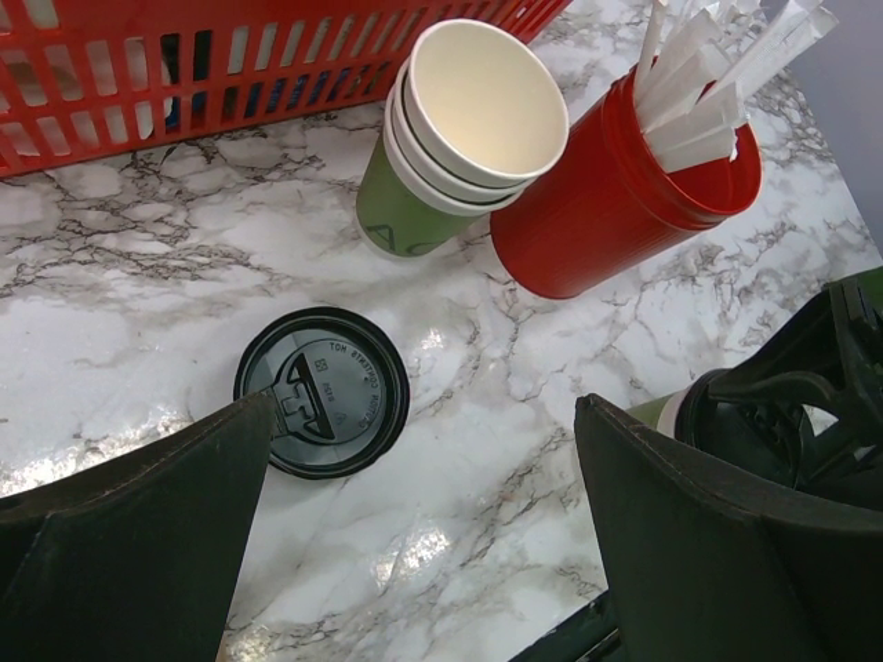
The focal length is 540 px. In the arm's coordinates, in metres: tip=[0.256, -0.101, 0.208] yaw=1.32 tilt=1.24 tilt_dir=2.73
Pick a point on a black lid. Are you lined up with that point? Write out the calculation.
Black lid: pixel (333, 371)
Spot straight below the gripper: (306, 461)
Gap right in the image ≈ 0.010 m
Gap up in the image ≈ 0.050 m
Image right, in the arm's axes = (cos(yaw), sin(yaw)) = (cos(1.32), sin(1.32)) = (0.248, 0.969)
Image up, in the arm's axes = (-sin(yaw), cos(yaw)) = (-0.969, 0.248)
Move = gap right × image right + gap up × image up = 0.010 × (0.248, 0.969) + 0.050 × (-0.969, 0.248) = (-0.046, 0.022) m
New position = tip + move = (0.256, -0.101) + (-0.046, 0.022) = (0.210, -0.079) m
Length of the move = √((-0.046)² + 0.022²) = 0.051 m
Lined up (within 0.02 m)? 0.051 ≥ 0.02, so no
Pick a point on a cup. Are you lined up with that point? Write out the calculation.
Cup: pixel (486, 109)
Spot straight below the gripper: (306, 461)
Gap right in the image ≈ 0.054 m
Gap up in the image ≈ 0.164 m
Image right, in the arm's axes = (cos(yaw), sin(yaw)) = (cos(1.32), sin(1.32)) = (0.248, 0.969)
Image up, in the arm's axes = (-sin(yaw), cos(yaw)) = (-0.969, 0.248)
Move = gap right × image right + gap up × image up = 0.054 × (0.248, 0.969) + 0.164 × (-0.969, 0.248) = (-0.146, 0.093) m
New position = tip + move = (0.256, -0.101) + (-0.146, 0.093) = (0.110, -0.008) m
Length of the move = √((-0.146)² + 0.093²) = 0.173 m
Lined up (within 0.02 m)? 0.173 ≥ 0.02, so no
